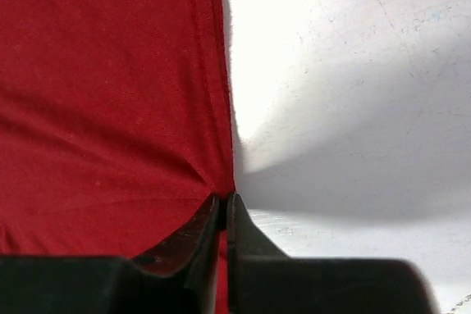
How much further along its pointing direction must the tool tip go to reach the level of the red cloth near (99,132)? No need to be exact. About 1 inch
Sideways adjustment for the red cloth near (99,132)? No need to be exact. 2 inches left
